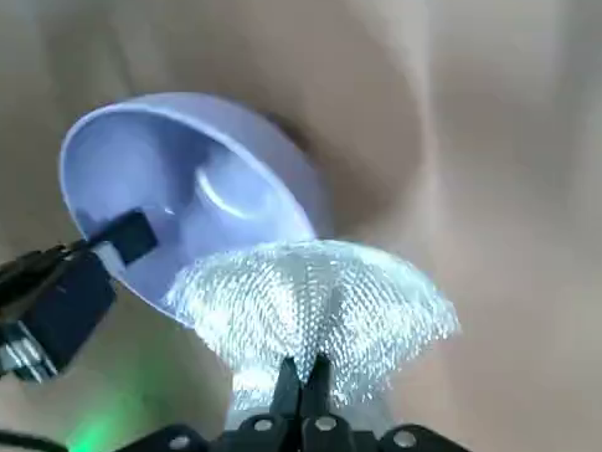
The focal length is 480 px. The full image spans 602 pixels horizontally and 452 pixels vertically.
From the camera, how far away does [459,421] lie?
34.3 cm

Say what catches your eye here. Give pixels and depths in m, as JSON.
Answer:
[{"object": "cloth", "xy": [317, 312], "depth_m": 0.146}]

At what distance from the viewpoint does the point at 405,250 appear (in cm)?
27.0

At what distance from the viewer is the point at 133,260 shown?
27.5 cm

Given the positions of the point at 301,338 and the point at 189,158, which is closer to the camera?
the point at 301,338

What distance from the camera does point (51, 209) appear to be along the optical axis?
364 millimetres

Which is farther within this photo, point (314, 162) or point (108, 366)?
point (108, 366)

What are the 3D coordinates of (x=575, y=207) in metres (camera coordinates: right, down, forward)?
(0.130, -0.008, 0.218)

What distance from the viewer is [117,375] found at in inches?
18.93

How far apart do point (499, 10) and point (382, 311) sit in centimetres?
12.9

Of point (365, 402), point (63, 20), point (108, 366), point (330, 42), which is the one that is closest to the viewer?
point (365, 402)

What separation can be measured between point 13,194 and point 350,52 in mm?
286

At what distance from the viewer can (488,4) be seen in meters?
0.18

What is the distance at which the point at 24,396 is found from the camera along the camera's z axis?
59.2 cm

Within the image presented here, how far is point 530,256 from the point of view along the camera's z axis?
243mm

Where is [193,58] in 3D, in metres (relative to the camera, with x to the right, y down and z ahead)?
(-0.055, -0.086, 0.248)

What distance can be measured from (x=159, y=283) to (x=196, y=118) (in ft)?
0.41

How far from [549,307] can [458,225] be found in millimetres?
71
